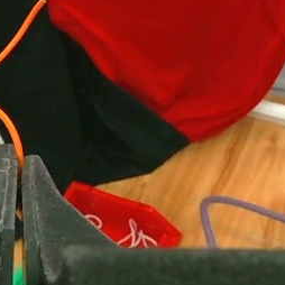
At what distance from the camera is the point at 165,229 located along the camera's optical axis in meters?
0.759

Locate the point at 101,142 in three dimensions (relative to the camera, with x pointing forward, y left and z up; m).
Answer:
(0.898, 0.077, 0.001)

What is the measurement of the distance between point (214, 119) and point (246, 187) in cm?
11.8

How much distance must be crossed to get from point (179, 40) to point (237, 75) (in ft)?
0.352

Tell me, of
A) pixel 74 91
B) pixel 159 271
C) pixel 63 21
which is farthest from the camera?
pixel 74 91

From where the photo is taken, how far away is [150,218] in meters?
0.757

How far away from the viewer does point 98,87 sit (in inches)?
33.00

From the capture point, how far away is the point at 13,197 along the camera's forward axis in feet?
0.336

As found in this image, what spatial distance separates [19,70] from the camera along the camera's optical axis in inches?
29.11

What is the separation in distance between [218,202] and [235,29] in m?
0.274

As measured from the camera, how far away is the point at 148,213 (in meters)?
0.750

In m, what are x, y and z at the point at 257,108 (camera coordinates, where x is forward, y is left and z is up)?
(0.917, -0.193, 0.062)

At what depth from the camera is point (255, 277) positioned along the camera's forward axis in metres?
0.037

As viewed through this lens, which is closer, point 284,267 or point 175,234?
point 284,267

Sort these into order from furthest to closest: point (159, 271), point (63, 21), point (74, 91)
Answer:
point (74, 91), point (63, 21), point (159, 271)

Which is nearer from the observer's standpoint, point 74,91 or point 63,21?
point 63,21

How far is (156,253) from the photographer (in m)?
0.037

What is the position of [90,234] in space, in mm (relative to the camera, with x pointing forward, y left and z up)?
(86, 9, -16)

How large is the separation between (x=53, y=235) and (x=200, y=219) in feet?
2.445

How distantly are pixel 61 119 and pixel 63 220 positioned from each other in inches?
29.27

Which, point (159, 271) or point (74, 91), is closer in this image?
point (159, 271)

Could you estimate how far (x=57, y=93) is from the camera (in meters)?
0.799

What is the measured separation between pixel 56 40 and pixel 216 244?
394mm
